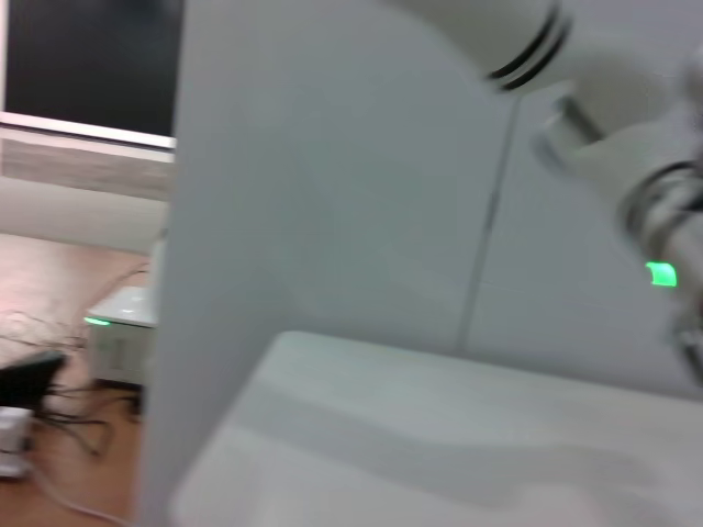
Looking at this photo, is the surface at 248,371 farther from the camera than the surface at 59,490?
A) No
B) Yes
A)
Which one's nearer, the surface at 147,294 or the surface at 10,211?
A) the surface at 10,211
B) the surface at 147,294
B)
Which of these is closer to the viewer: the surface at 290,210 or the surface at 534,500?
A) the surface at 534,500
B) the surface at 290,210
A)
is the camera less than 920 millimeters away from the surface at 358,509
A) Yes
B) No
A)
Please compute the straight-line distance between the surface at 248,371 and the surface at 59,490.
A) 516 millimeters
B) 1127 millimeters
B)
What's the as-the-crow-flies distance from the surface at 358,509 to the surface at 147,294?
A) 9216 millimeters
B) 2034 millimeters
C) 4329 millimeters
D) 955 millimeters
B)
